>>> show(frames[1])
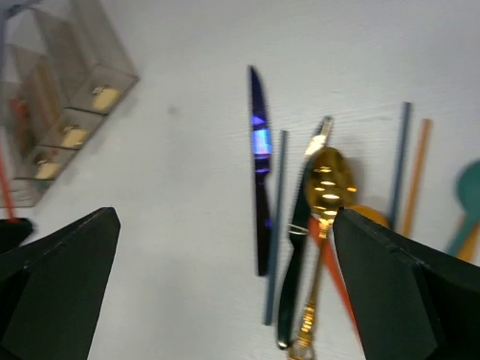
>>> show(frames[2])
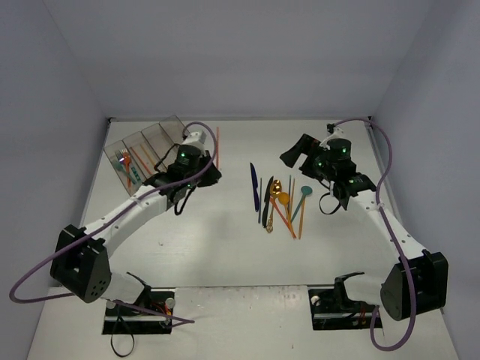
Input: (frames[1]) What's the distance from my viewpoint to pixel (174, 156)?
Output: 0.446 m, roughly.
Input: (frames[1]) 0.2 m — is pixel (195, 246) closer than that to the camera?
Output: No.
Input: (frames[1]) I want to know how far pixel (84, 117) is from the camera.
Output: That's 0.499 m.
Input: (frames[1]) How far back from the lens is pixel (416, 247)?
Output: That's 0.101 m.
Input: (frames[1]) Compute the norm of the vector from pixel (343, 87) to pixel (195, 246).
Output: Close to 0.227 m.
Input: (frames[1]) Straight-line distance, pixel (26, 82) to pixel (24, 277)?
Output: It's about 0.688 m.
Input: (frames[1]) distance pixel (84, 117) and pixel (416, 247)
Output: Around 0.485 m.
